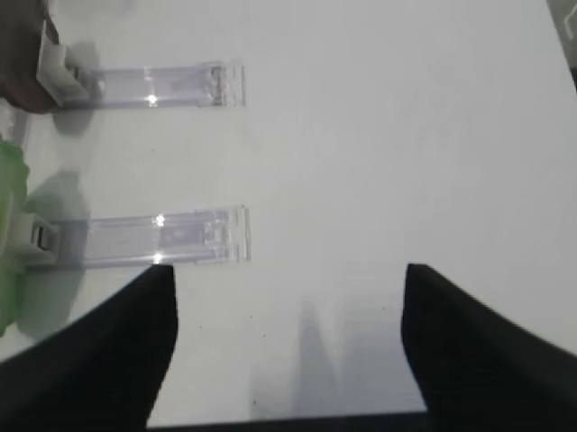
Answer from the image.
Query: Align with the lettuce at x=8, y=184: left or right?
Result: Left
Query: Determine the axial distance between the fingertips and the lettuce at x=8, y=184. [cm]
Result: 15.0 cm
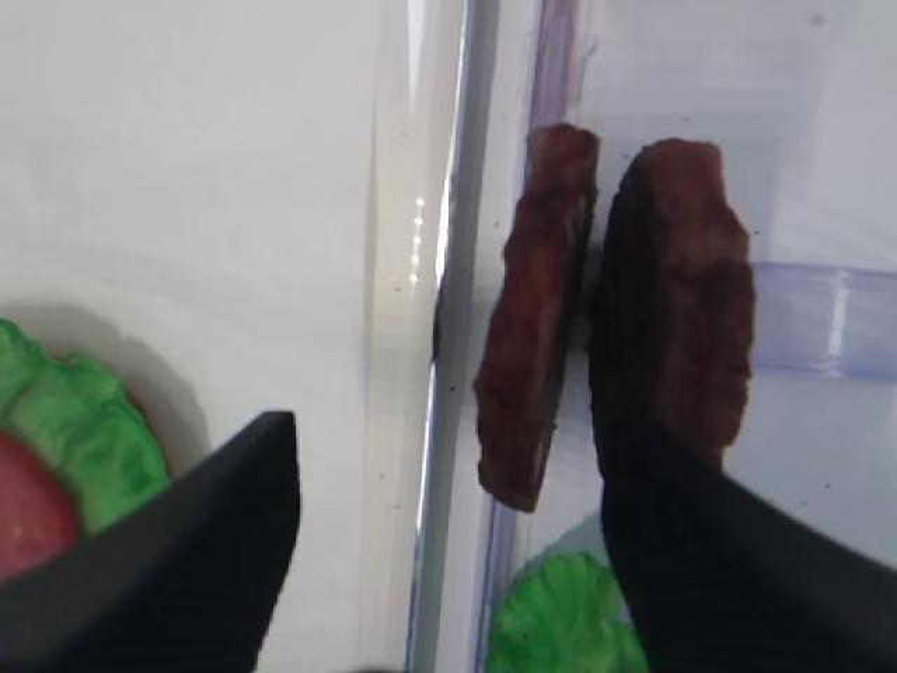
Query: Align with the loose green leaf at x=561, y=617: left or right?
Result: Right
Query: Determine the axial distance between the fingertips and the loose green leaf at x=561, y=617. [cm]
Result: 6.0 cm
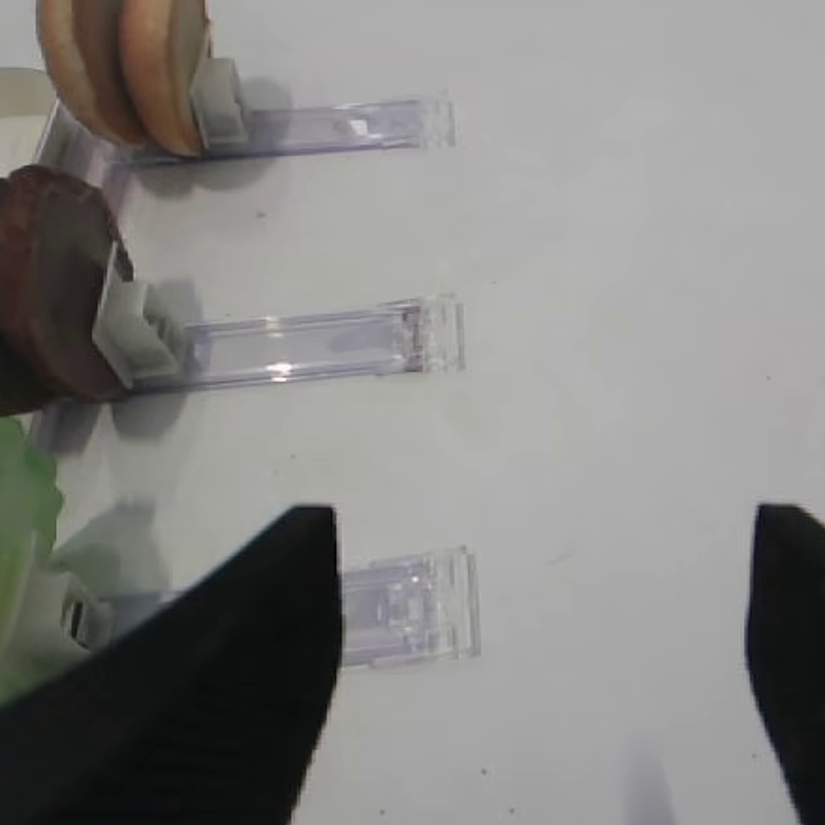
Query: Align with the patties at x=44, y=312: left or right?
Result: Left
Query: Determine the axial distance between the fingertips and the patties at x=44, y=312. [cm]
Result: 20.4 cm
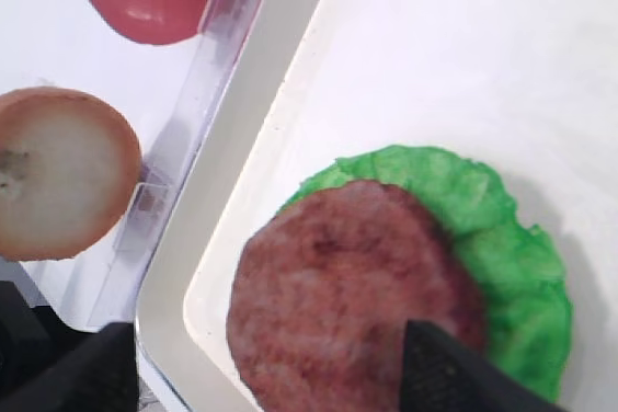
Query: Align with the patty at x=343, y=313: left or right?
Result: Right
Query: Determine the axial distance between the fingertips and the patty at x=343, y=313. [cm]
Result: 4.4 cm
